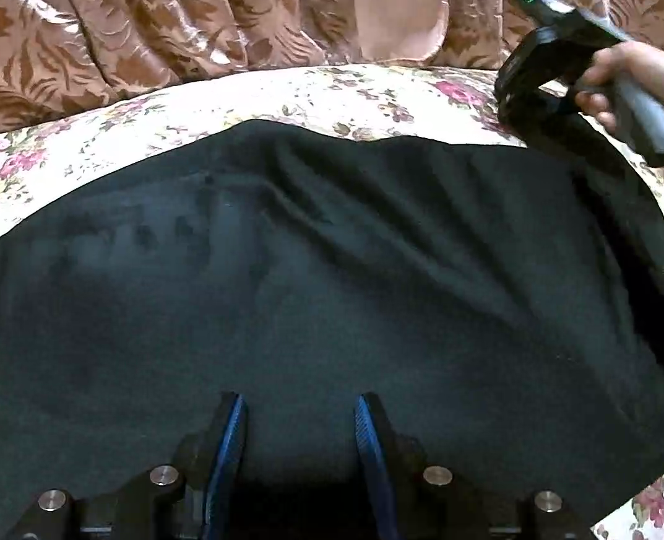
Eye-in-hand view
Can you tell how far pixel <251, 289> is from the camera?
~15.4 cm

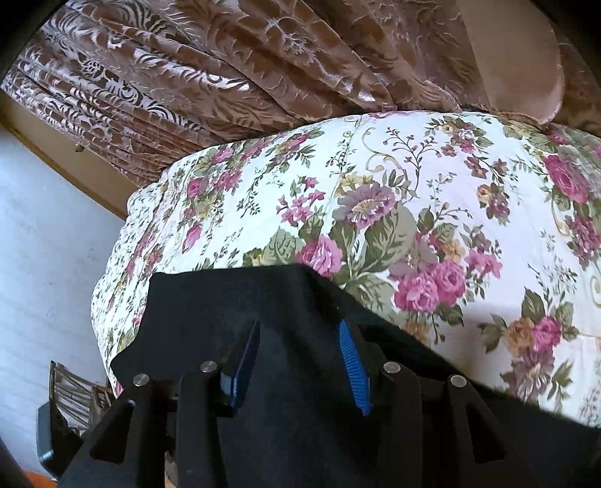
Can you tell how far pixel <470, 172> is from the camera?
~16.3 cm

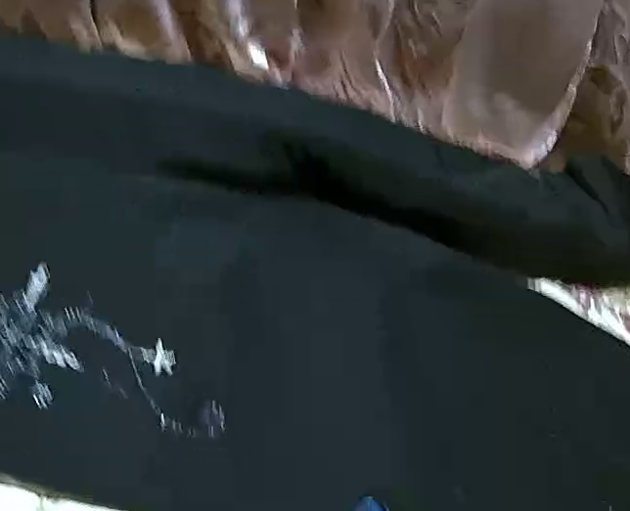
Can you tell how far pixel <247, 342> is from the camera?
~25.5 cm

